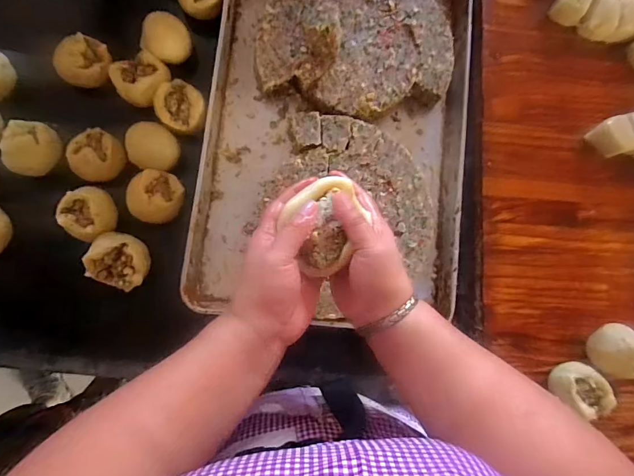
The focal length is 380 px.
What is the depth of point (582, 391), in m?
0.519
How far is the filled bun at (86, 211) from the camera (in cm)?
56.7
